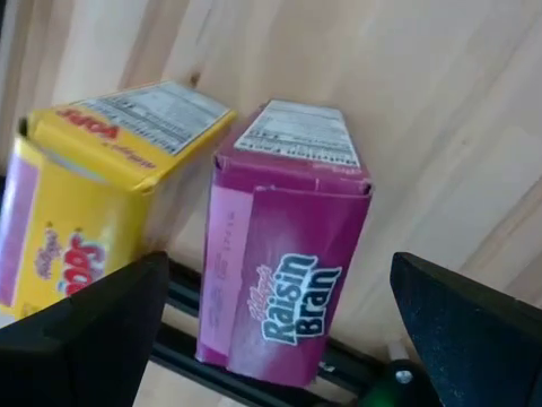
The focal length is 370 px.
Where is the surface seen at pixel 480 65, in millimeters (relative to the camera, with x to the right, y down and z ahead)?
(107, -71, 192)

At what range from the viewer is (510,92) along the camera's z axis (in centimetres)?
19.6

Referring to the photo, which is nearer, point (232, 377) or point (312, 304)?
point (312, 304)

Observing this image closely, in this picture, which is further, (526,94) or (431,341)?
(526,94)

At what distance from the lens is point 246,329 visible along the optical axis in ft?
0.354

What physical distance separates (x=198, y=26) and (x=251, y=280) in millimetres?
155

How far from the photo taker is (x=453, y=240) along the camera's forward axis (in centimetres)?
22.9

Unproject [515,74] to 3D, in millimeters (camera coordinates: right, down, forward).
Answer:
(125, -66, 192)

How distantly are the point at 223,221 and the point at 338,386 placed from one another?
0.215 metres

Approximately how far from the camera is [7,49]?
0.210 metres

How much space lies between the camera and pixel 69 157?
0.096 metres

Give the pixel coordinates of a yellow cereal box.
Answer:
[81, 204]

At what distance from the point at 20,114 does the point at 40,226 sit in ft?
0.549

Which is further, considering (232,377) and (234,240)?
(232,377)

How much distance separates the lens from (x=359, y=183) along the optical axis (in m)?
0.093

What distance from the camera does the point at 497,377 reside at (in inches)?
2.75

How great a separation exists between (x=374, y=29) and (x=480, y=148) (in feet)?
0.288

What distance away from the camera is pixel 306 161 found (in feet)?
0.341

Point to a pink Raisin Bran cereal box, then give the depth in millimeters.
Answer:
[282, 249], 98 millimeters
